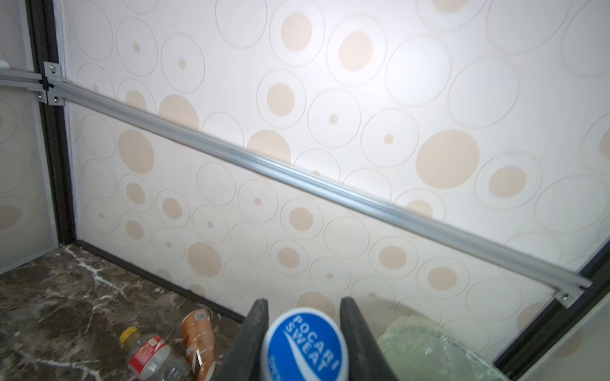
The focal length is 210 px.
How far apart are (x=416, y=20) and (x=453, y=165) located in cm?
24.3

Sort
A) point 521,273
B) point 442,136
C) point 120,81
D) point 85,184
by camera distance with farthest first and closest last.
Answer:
point 85,184
point 120,81
point 521,273
point 442,136

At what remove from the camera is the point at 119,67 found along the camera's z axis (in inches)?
18.83

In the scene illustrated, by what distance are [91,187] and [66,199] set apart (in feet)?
0.290

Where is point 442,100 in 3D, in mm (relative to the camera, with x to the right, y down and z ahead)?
(242, -144, 373)

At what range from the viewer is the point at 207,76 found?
1.460 feet

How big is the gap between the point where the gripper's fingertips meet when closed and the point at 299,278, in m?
0.494

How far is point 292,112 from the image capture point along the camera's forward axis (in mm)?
432

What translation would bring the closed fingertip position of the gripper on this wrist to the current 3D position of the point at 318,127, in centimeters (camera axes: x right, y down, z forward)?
(2.9, -16.6, 33.7)

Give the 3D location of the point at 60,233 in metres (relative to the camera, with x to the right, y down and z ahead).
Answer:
(-0.722, 0.122, 0.628)

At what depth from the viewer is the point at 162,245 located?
0.617 meters

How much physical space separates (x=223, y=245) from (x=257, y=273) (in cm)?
11.7

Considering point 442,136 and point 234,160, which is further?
point 234,160

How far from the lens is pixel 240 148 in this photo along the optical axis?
46.3cm

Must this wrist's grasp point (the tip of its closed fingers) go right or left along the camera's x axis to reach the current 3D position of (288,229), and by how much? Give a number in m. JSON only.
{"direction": "left", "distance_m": 0.038}

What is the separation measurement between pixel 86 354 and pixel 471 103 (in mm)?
855

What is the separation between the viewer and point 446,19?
0.341 meters

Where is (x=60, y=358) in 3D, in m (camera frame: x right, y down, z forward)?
(-0.472, 0.307, 0.411)

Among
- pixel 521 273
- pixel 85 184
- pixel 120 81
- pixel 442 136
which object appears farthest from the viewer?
pixel 85 184

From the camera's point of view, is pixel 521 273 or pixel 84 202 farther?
pixel 84 202

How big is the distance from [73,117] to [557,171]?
3.463 ft

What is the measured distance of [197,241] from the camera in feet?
1.934

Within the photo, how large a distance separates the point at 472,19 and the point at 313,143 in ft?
1.023

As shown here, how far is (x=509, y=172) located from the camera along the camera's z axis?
15.15 inches

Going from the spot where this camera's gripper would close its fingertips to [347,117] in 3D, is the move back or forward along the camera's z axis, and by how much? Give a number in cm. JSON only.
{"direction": "forward", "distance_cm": 31.9}

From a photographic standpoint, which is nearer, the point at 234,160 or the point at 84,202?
the point at 234,160

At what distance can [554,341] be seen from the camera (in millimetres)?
423
